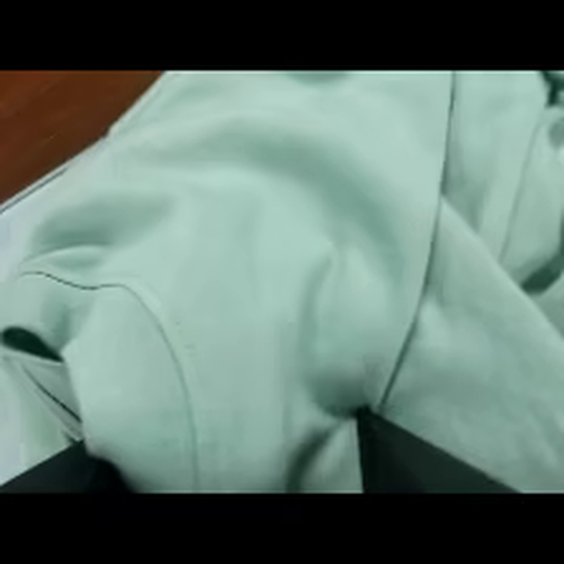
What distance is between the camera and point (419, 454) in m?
0.155

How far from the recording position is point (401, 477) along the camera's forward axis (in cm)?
15.7

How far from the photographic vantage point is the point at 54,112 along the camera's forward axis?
299mm

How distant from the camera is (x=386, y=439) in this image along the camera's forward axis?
0.559 feet

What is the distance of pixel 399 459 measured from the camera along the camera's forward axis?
0.522 ft

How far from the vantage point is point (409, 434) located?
171 mm

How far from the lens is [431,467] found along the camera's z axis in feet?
0.483
